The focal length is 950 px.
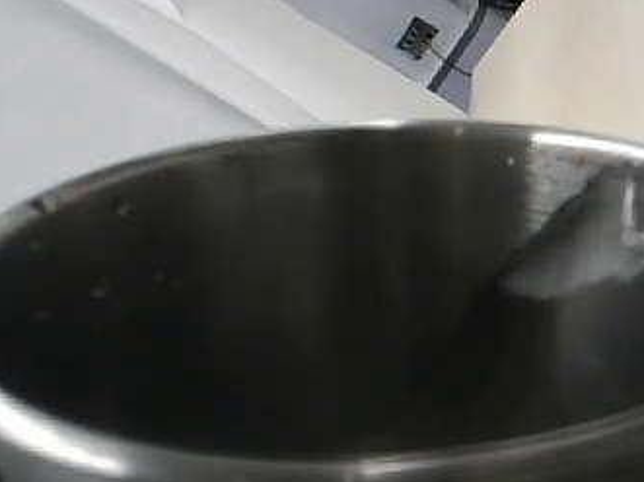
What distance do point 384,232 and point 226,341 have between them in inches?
1.14

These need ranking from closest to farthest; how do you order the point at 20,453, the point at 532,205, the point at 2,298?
the point at 20,453
the point at 2,298
the point at 532,205

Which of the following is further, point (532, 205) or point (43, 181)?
point (43, 181)

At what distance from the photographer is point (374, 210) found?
0.14 metres

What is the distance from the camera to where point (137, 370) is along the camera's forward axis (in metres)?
0.14

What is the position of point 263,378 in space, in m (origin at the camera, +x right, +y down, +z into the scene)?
(-0.009, 0.021, 0.150)

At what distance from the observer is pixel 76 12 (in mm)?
729

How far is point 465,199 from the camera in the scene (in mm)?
141

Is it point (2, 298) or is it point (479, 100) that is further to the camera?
point (479, 100)

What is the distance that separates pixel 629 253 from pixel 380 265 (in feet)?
0.13

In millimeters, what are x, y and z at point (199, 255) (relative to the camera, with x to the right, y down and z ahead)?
(-18, 2, 141)

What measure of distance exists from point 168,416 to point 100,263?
0.03 metres

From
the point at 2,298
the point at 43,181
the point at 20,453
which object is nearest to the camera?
the point at 20,453

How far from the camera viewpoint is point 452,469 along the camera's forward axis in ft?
0.21

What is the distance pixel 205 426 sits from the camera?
0.15m

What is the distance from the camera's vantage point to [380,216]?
5.71 inches

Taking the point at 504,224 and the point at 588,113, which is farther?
the point at 588,113

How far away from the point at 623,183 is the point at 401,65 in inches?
106.14

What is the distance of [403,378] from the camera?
0.502ft

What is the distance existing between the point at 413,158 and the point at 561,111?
0.57 m

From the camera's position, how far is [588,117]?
63.2 centimetres

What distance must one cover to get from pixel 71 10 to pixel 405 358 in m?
0.64

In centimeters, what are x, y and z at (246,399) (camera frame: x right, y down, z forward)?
(-1.2, 2.5, 15.0)
